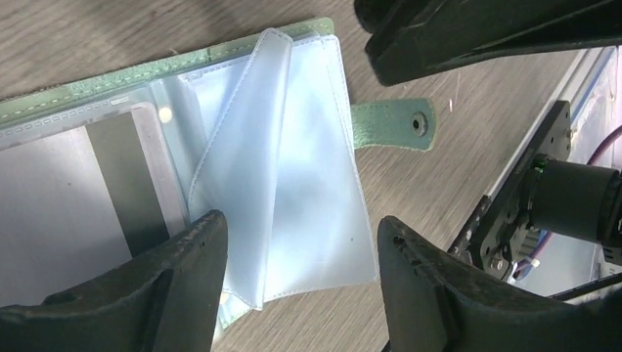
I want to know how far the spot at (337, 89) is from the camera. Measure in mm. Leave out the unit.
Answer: 169
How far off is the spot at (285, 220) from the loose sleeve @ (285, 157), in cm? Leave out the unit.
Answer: 2.5
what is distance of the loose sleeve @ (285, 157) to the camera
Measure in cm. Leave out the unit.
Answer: 16.2
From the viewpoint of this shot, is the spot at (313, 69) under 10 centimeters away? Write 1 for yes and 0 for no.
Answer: 0
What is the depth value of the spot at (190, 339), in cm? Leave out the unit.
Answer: 10.1
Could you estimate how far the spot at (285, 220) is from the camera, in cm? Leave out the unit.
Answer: 16.7
